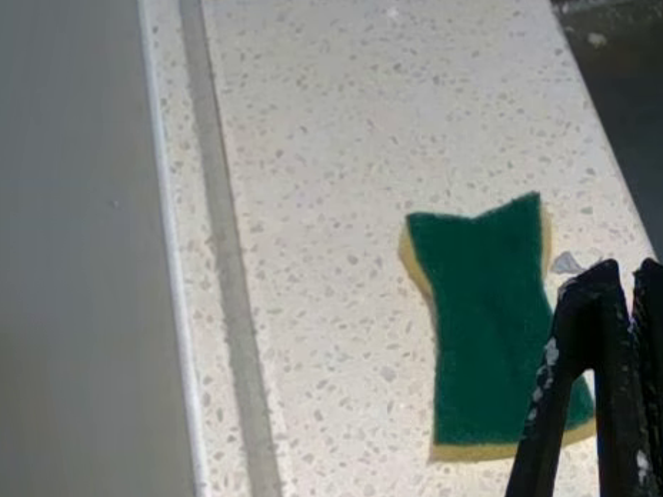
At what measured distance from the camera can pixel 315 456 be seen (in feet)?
1.049

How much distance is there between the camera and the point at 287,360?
13.41 inches

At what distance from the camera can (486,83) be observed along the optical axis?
38.3 centimetres

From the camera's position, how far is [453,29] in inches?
15.79

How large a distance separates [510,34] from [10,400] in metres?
0.277

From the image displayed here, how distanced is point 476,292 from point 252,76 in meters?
0.134

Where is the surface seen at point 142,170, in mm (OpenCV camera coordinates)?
(-59, -24, 326)

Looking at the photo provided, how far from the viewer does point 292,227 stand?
0.364 m

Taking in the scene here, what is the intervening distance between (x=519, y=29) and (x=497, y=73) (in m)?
0.027

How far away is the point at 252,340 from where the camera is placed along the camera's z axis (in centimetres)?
34.2

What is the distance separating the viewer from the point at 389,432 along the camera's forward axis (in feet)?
1.047

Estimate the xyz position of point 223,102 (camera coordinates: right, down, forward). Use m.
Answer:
(-0.040, -0.057, 0.393)

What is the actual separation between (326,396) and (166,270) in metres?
0.067

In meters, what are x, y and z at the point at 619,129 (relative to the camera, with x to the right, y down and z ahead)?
(0.205, -0.086, 0.649)

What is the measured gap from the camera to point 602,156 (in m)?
0.356

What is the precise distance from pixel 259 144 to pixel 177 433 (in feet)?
0.462

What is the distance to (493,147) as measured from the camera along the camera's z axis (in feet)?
1.199

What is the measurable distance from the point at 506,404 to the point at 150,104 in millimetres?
170
